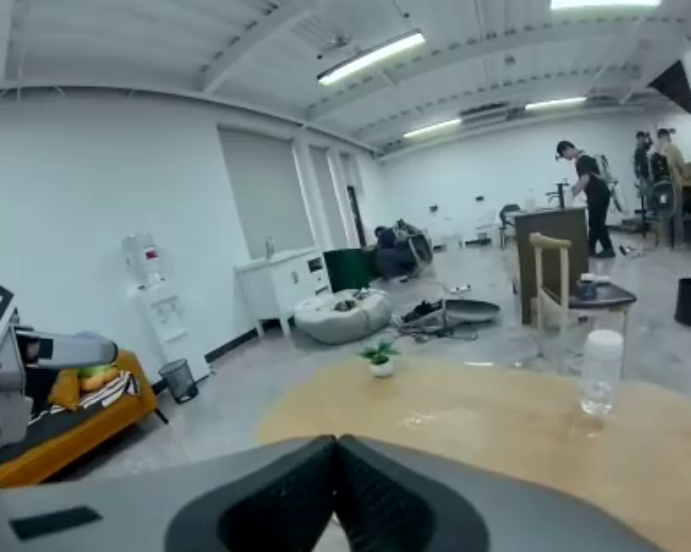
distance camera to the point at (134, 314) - 1.79 m
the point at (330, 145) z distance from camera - 4.79 m
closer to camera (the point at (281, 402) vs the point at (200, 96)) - the point at (281, 402)
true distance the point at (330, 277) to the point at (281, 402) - 3.04 m
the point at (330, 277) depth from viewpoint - 3.67 m
